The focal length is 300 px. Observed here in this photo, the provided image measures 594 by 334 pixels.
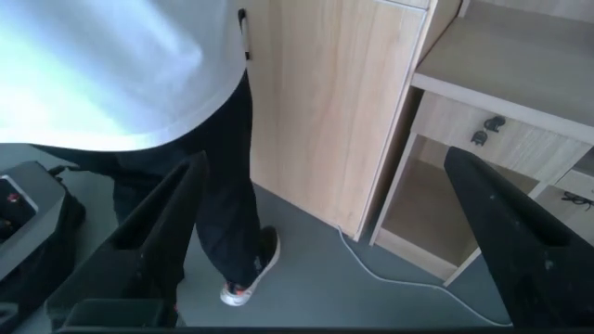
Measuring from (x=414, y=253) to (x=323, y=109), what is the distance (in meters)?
0.587

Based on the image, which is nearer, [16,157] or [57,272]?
[57,272]

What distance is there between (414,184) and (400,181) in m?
0.277

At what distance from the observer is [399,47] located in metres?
0.586

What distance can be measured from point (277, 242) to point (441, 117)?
66.6 cm

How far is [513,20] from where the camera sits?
0.753 metres

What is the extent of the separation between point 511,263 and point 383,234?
98.9cm

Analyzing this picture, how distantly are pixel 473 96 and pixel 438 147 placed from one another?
1.841 feet

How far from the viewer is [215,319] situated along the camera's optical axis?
92.7 centimetres

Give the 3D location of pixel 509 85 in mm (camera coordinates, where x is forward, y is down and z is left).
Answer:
(582, -162, -404)

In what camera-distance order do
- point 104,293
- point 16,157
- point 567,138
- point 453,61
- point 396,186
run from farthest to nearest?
1. point 16,157
2. point 396,186
3. point 453,61
4. point 567,138
5. point 104,293

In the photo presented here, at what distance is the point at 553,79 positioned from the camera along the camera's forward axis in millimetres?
597

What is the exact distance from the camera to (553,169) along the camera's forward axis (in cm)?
59.3

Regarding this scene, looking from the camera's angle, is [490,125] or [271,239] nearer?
[490,125]

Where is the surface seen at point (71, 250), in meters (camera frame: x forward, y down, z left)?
(1.018, 0.264, 0.746)

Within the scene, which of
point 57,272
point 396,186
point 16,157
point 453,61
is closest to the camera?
point 453,61

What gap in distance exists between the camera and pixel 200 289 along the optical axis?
38.62 inches

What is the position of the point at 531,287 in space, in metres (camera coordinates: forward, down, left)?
(0.083, 0.031, -0.064)

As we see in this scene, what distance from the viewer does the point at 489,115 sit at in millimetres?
584

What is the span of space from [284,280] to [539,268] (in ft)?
3.257

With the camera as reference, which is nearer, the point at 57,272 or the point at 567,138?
the point at 567,138

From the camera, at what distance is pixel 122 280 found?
74 millimetres

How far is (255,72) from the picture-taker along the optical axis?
32.23 inches
